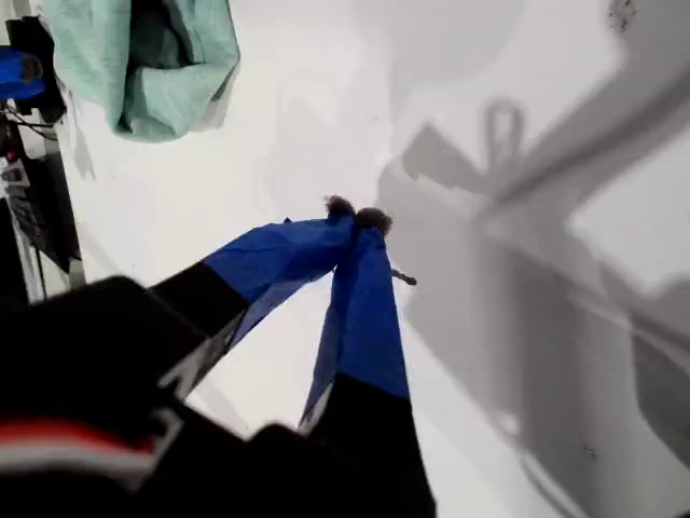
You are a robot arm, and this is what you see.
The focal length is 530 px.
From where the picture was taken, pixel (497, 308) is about 6.5 inches away.
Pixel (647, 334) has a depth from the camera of 5.2 inches.
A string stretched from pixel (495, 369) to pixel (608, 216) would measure 2.6 inches.
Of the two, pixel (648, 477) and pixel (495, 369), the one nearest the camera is pixel (648, 477).
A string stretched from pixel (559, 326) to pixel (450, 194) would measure 2.0 inches.
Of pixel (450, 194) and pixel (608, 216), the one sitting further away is pixel (450, 194).
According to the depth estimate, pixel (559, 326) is 5.9 inches from the camera.
